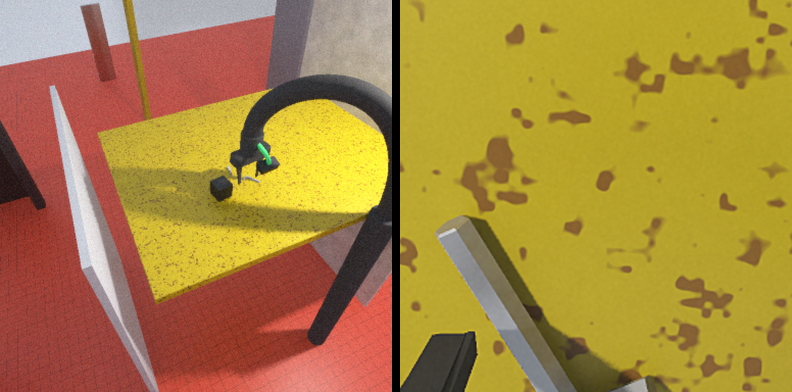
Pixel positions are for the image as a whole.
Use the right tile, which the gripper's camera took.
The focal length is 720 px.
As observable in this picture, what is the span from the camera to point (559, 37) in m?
0.135

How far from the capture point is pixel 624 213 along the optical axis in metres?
0.149

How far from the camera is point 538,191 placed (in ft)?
0.487

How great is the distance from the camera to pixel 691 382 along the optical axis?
0.166 meters

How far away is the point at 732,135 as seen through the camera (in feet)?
0.461

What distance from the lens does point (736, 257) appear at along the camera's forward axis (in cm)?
15.2

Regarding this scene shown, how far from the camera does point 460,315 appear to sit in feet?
0.531

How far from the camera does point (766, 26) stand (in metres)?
0.131
